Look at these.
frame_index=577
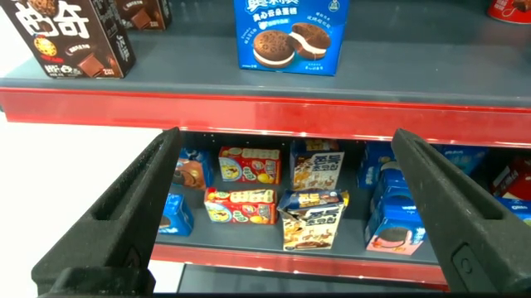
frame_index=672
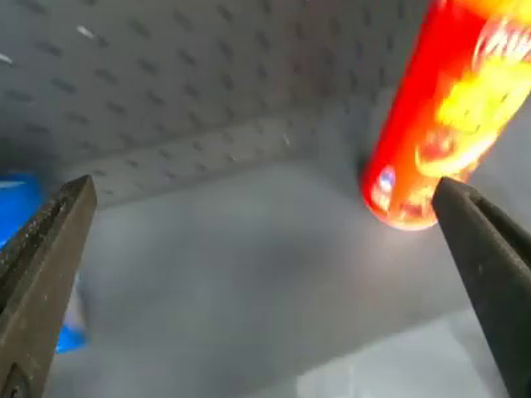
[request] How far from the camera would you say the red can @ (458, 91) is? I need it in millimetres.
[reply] Maybe 236 mm.
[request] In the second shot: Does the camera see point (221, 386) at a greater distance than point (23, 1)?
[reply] Yes
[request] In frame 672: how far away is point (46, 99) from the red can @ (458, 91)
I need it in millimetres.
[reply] I'd say 233 mm.
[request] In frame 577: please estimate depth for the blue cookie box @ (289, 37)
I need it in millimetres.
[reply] Approximately 276 mm.
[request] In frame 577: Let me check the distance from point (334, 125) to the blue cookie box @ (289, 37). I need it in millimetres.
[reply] Looks like 101 mm.
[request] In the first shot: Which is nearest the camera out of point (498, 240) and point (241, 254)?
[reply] Pretty sure it's point (498, 240).
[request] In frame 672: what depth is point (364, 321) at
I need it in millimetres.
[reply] Maybe 284 mm.
